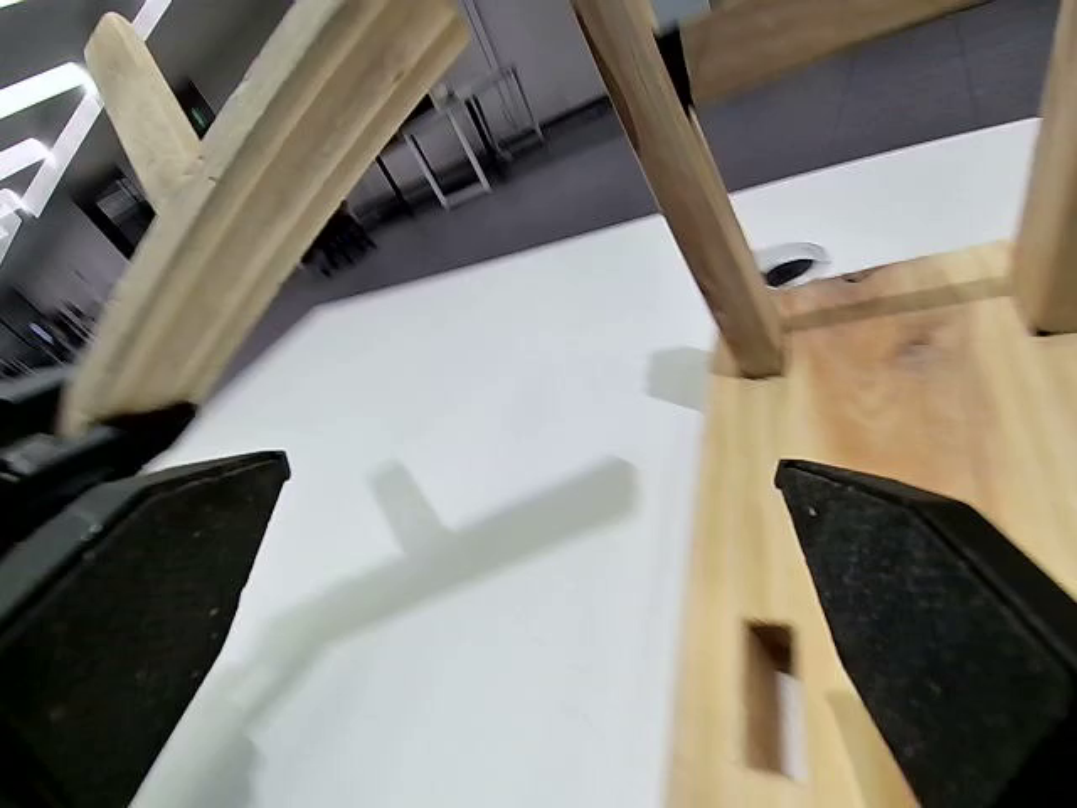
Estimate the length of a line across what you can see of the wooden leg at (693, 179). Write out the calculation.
Actual size ~ 2.3 cm
Edges: (656, 196), (716, 169)
Apparent size = sqrt((716 - 656)**2 + (196 - 169)**2) = 66 px
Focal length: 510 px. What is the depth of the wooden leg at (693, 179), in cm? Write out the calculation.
Distance = focal length * actual size / apparent size = 510 * 2.3 / 66 = 17.8 cm
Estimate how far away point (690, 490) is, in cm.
21.8
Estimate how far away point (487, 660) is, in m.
0.20
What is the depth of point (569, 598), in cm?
20.4
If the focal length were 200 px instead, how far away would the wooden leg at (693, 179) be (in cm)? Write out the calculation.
Distance = focal length * actual size / apparent size = 200 * 2.3 / 66 = 7.0 cm
